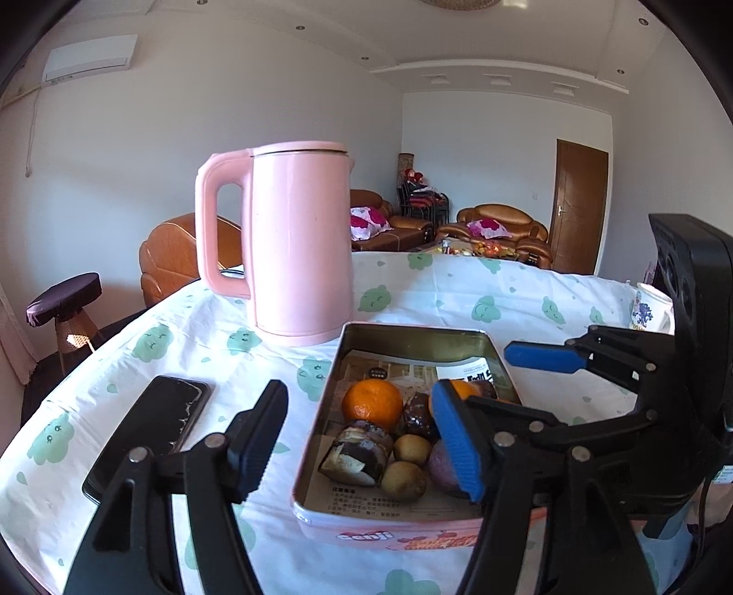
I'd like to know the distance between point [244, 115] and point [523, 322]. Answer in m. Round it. My estimate is 2.77 m.
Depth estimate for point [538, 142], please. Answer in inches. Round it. I'd say 116 in.
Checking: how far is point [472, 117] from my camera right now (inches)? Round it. 131 in, roughly.
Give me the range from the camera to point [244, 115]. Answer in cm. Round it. Depth: 196 cm.
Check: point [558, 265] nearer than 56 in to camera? nope
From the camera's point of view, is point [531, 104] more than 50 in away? yep
